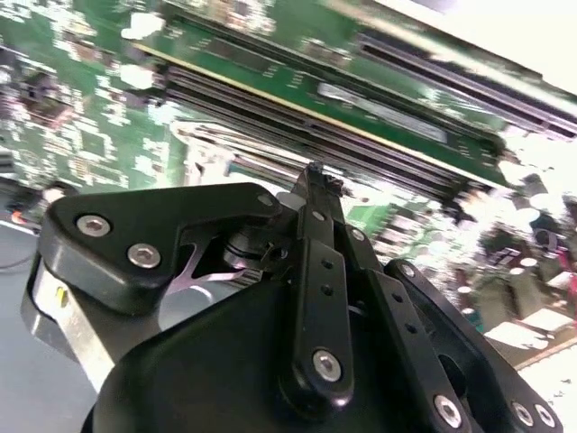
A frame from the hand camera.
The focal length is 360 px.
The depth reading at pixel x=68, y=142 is 7.4 inches.
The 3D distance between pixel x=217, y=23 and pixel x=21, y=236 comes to 7.9 inches.
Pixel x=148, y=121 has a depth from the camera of 6.6 inches.
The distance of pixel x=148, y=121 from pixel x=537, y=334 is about 8.7 inches.
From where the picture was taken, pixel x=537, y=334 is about 7.1 inches away.
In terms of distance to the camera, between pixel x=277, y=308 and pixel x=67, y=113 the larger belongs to pixel x=67, y=113.
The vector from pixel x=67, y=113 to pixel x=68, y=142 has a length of 0.8 inches.
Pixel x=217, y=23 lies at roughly 5.2 inches from the camera.
